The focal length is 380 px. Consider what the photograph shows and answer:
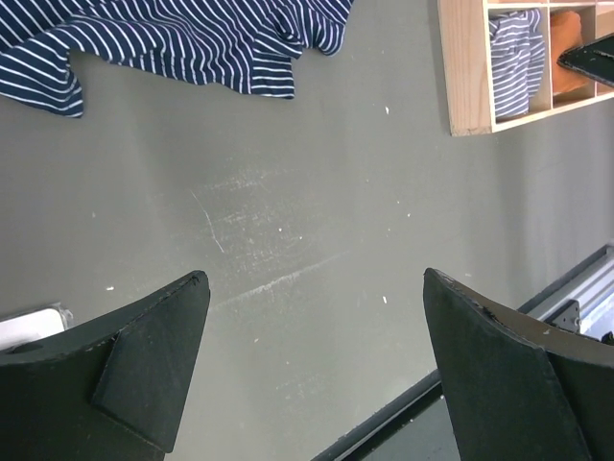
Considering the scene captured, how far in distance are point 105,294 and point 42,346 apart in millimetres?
187

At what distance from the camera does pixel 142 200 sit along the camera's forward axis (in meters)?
0.250

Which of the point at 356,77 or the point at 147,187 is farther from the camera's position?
the point at 356,77

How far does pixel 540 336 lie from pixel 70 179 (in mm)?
251

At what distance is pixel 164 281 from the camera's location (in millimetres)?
264

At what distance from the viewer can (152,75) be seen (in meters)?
0.243

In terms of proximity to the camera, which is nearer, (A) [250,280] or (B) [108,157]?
(B) [108,157]

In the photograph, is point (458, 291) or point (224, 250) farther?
point (224, 250)

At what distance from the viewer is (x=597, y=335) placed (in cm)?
68.2

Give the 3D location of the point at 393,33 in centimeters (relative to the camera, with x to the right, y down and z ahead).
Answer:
(7.6, -18.5, 34.7)

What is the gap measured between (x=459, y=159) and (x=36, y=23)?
1.258ft

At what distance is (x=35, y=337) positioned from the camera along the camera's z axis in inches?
8.78

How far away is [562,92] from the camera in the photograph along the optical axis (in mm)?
443

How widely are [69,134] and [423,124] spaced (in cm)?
30.9

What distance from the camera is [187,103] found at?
257 mm

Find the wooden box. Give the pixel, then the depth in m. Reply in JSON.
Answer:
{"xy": [468, 67], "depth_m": 0.366}

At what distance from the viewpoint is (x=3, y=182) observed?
0.210 metres

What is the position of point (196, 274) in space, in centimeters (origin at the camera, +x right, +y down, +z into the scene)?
(-4.4, 1.6, 14.1)
